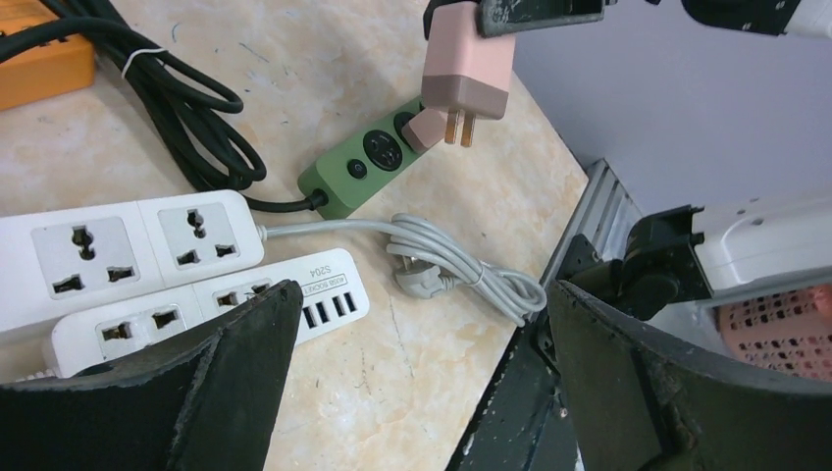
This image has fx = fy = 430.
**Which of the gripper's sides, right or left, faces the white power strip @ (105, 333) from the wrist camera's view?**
Left.

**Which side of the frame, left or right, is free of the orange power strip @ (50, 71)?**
Right.

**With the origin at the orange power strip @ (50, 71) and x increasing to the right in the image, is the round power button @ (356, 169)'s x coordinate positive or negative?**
Positive.

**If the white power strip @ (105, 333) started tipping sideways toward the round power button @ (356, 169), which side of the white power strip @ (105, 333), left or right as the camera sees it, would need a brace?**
Right.

